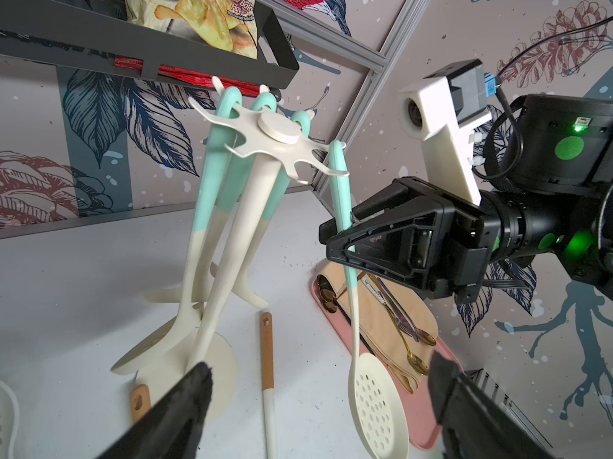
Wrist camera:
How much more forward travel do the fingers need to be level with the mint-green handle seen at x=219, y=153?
110 mm
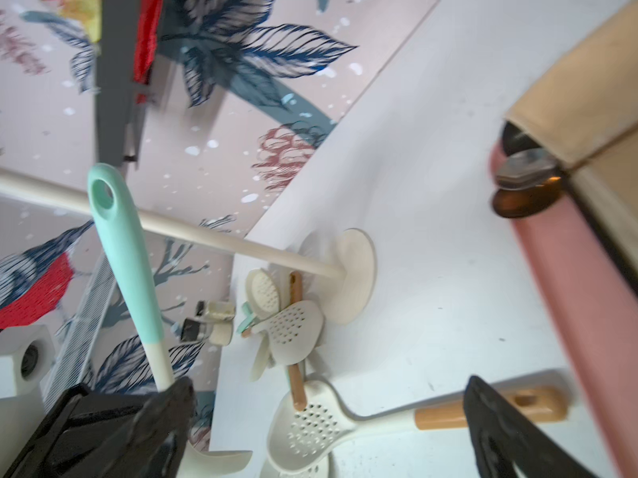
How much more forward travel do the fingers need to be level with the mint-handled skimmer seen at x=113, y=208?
68 mm
